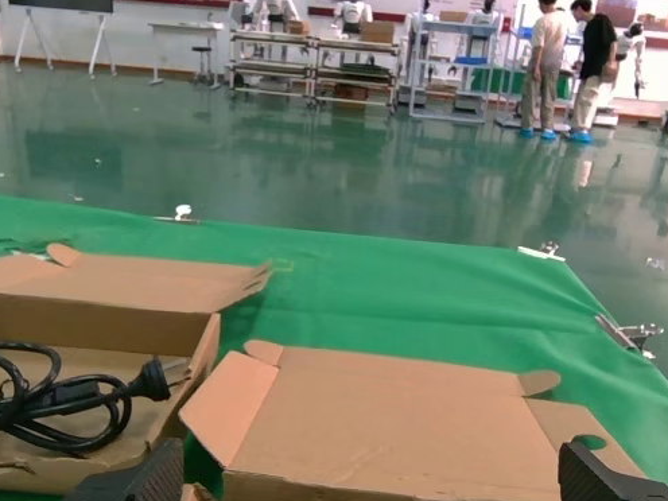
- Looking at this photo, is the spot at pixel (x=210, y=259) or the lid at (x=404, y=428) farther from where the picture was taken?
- The spot at pixel (x=210, y=259).
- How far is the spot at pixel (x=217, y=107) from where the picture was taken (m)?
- 5.694 metres.
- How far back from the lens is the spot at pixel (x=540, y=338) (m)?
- 0.614 metres.
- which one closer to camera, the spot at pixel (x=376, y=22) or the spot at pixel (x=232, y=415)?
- The spot at pixel (x=232, y=415).
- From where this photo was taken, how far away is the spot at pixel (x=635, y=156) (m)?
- 5.322 metres.
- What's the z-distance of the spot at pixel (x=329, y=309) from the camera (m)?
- 0.650 metres.
